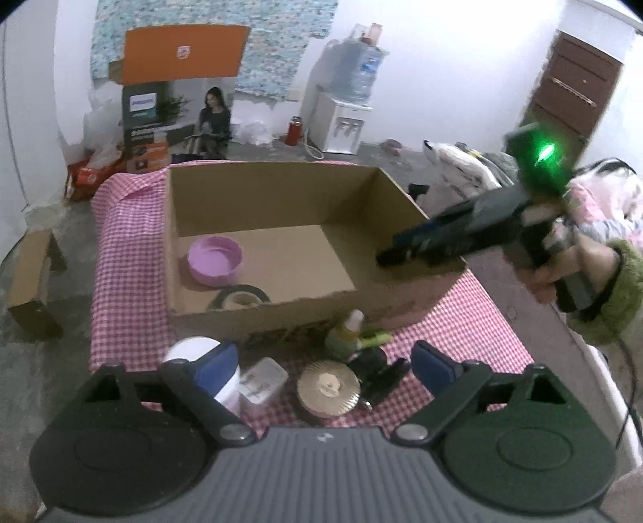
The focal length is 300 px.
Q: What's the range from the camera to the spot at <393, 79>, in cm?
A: 175.5 centimeters
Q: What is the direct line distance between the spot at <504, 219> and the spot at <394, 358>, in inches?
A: 8.3 inches
